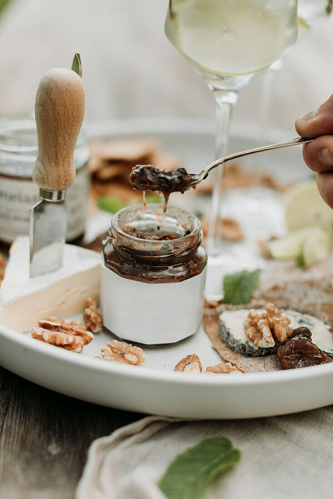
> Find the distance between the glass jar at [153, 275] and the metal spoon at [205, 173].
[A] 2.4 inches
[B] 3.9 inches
A
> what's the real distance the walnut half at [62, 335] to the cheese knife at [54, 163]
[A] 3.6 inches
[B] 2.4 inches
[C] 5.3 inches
A
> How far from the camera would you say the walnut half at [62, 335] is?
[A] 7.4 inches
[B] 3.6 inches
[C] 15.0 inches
C
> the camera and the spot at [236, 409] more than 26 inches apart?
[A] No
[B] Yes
A
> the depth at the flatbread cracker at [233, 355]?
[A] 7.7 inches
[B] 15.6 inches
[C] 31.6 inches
B
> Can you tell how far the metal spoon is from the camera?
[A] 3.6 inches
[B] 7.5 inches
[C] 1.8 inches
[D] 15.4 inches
D
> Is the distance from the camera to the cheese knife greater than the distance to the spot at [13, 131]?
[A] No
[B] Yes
A
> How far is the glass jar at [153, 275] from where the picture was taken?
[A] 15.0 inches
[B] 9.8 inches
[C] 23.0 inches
A
